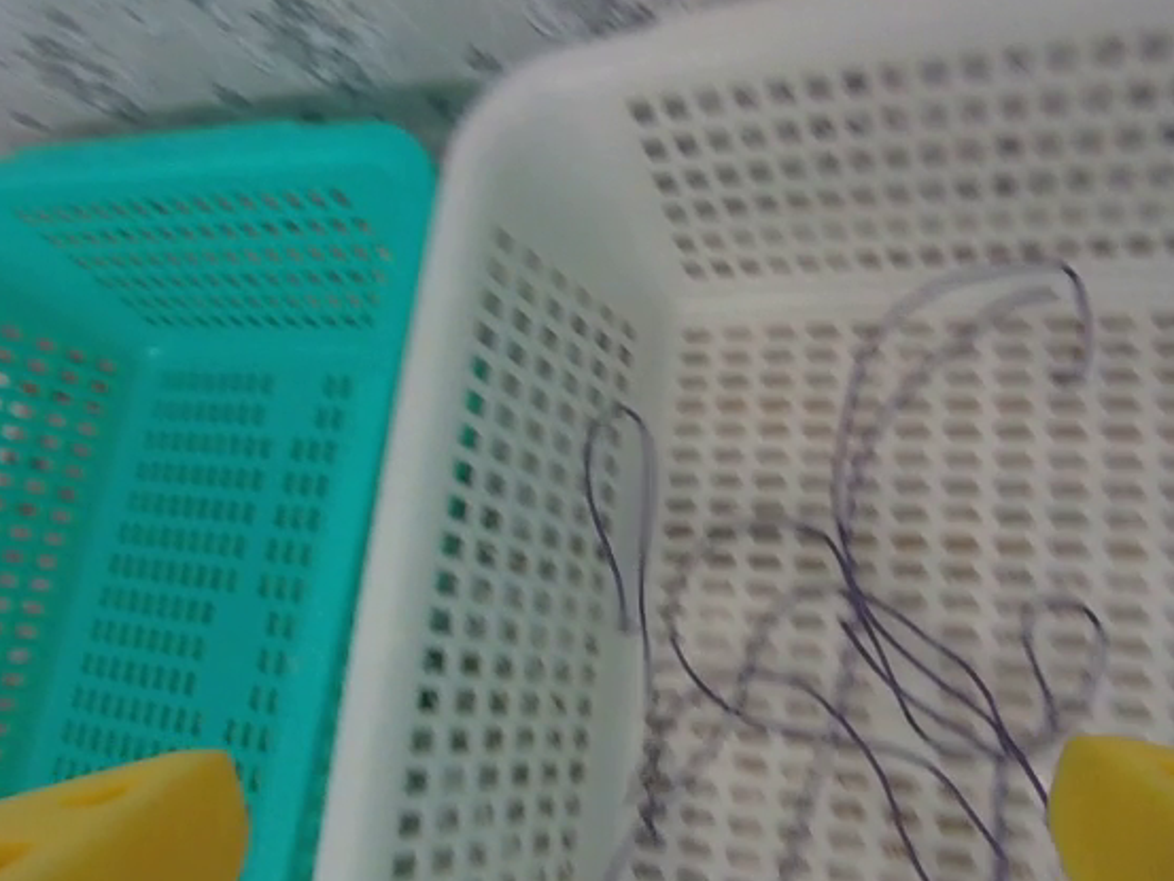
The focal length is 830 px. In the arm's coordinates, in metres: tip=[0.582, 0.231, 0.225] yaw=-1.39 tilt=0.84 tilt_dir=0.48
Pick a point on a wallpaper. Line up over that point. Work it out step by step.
Wallpaper: pixel (71, 45)
Going straight down, the gripper lands at: (834, 771)
Offset right in the picture ≈ -0.244 m
Offset up in the picture ≈ 0.262 m
Picture right, in the arm's axes = (cos(yaw), sin(yaw)) = (cos(-1.39), sin(-1.39)) = (0.180, -0.984)
Picture up, in the arm's axes = (-sin(yaw), cos(yaw)) = (0.984, 0.180)
Move = offset right · picture right + offset up · picture up = -0.244 · (0.180, -0.984) + 0.262 · (0.984, 0.180) = (0.214, 0.287) m
Goal = tip + move = (0.582, 0.231) + (0.214, 0.287) = (0.796, 0.518) m
Distance to move = √(0.214² + 0.287²) = 0.358 m
Lined up already (within 0.02 m)? 0.358 ≥ 0.02, so no
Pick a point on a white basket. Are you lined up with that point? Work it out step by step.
White basket: pixel (684, 204)
Going straight down, the gripper lands at: (834, 771)
Offset right in the picture ≈ -0.026 m
Offset up in the picture ≈ 0.181 m
Picture right, in the arm's axes = (cos(yaw), sin(yaw)) = (cos(-1.39), sin(-1.39)) = (0.180, -0.984)
Picture up, in the arm's axes = (-sin(yaw), cos(yaw)) = (0.984, 0.180)
Move = offset right · picture right + offset up · picture up = -0.026 · (0.180, -0.984) + 0.181 · (0.984, 0.180) = (0.173, 0.058) m
Goal = tip + move = (0.582, 0.231) + (0.173, 0.058) = (0.755, 0.289) m
Distance to move = √(0.173² + 0.058²) = 0.182 m
Lined up (within 0.02 m)? 0.182 ≥ 0.02, so no
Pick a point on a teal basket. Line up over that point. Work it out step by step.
Teal basket: pixel (183, 304)
Going straight down, the gripper lands at: (834, 771)
Offset right in the picture ≈ -0.264 m
Offset up in the picture ≈ 0.202 m
Picture right, in the arm's axes = (cos(yaw), sin(yaw)) = (cos(-1.39), sin(-1.39)) = (0.180, -0.984)
Picture up, in the arm's axes = (-sin(yaw), cos(yaw)) = (0.984, 0.180)
Move = offset right · picture right + offset up · picture up = -0.264 · (0.180, -0.984) + 0.202 · (0.984, 0.180) = (0.151, 0.296) m
Goal = tip + move = (0.582, 0.231) + (0.151, 0.296) = (0.733, 0.527) m
Distance to move = √(0.151² + 0.296²) = 0.332 m
Lined up already (within 0.02 m)? 0.332 ≥ 0.02, so no
